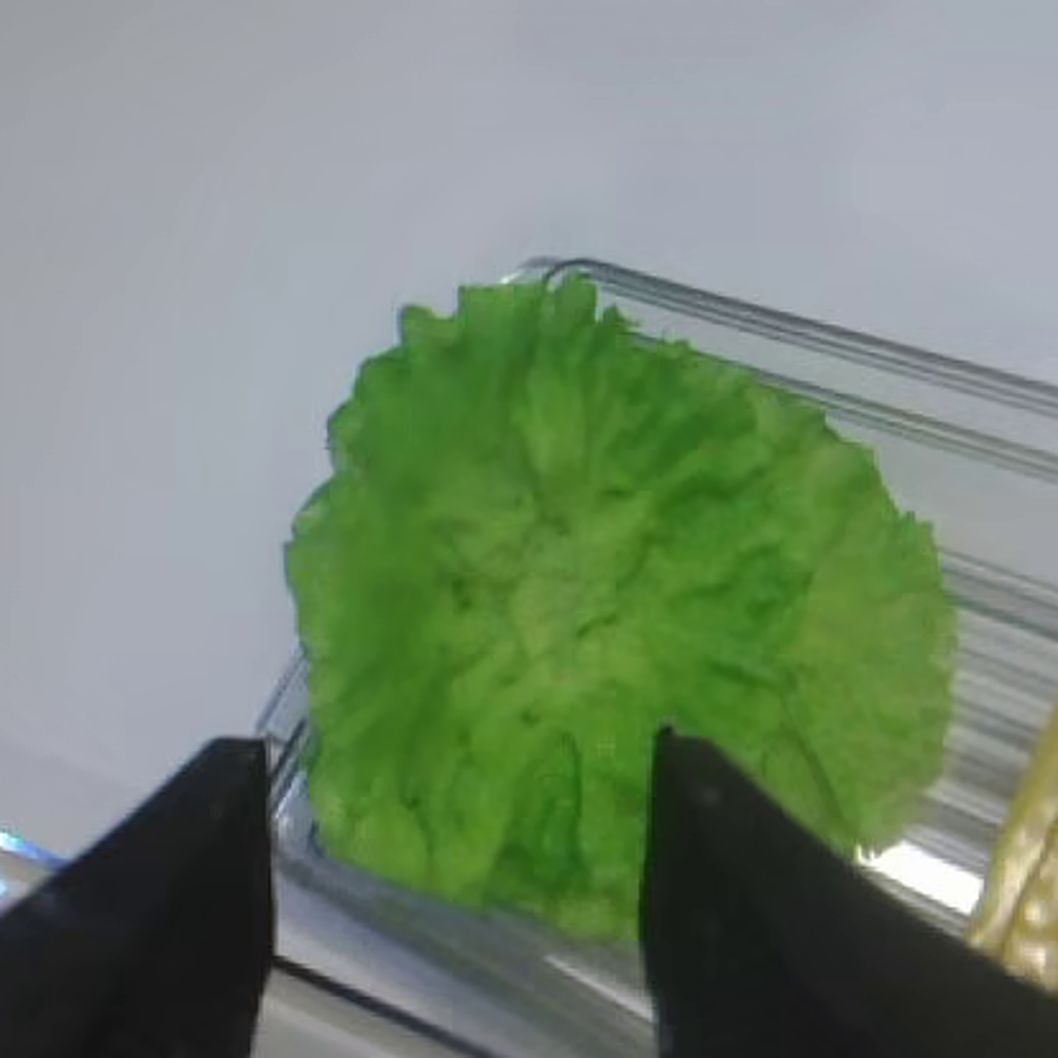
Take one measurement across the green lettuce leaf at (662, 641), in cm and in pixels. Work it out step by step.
Actual size ≈ 13.1 cm
Edge pixels: (300, 515), (940, 738)
Size in pixels = √((940 − 300)² + (738 − 515)²) = 678 px
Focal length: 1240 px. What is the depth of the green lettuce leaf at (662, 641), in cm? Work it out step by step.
Distance from the camera = focal length × actual size / size in pixels = 1240 × 13.1 / 678 = 24.0 cm
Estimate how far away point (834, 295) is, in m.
0.315
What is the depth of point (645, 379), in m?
0.244
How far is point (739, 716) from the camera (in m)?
0.246
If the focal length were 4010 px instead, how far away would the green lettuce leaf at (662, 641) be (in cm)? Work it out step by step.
Distance from the camera = focal length × actual size / size in pixels = 4010 × 13.1 / 678 = 77.5 cm
